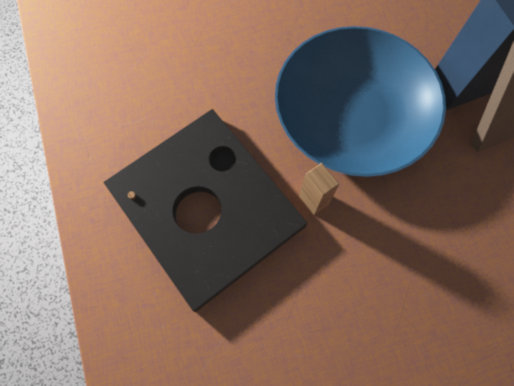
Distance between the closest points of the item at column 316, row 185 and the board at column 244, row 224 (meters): 0.015
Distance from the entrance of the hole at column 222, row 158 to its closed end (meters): 0.011
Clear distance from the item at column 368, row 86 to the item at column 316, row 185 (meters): 0.010
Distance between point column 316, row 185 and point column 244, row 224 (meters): 0.090
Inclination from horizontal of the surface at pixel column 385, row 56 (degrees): 42
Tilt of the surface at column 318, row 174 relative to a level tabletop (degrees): 0
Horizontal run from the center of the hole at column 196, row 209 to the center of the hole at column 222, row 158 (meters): 0.063
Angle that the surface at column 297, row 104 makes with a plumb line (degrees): 55
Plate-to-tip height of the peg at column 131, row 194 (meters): 0.006
